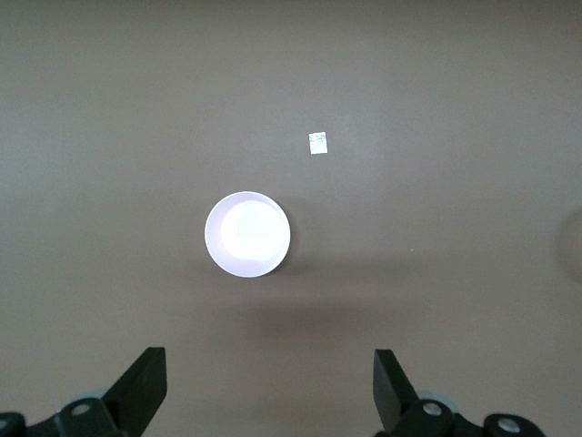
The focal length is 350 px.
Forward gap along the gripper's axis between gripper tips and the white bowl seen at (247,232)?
Looking down the gripper's axis, the fingertips are behind the white bowl seen at (247,232) by 37.2 centimeters.
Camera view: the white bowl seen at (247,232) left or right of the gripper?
To grasp the white bowl seen at (247,232), the jaws have to slide left.
